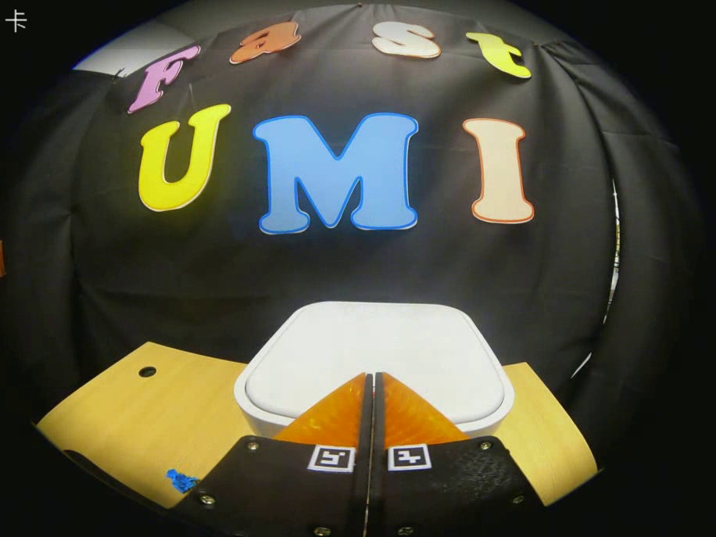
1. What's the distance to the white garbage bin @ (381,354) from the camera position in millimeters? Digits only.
195
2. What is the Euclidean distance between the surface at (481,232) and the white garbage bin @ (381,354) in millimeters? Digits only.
431
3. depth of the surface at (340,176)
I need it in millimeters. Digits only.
472
